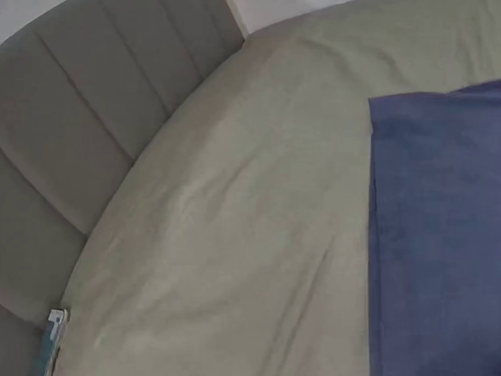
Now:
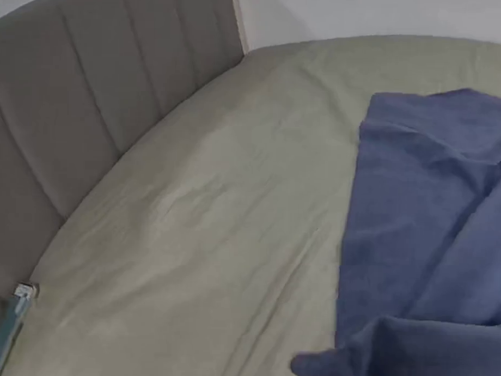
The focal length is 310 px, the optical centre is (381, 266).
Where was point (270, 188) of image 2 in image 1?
[287, 168]
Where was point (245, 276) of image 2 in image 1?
[270, 268]
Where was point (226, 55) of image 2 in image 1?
[224, 44]
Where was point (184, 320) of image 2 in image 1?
[212, 325]
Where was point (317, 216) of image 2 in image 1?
[341, 191]
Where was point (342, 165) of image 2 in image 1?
[361, 131]
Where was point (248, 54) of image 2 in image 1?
[247, 38]
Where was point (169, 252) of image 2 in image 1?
[189, 254]
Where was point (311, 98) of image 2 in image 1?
[318, 68]
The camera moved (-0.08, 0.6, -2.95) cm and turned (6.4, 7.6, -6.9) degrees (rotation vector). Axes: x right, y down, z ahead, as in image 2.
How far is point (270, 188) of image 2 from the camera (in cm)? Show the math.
Match in image 1: (287, 168)
Lens distortion: too large to triangulate
Depth: about 30.1 cm
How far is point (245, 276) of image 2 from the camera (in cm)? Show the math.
Match in image 1: (270, 268)
Lens distortion: too large to triangulate
Depth: about 23.5 cm
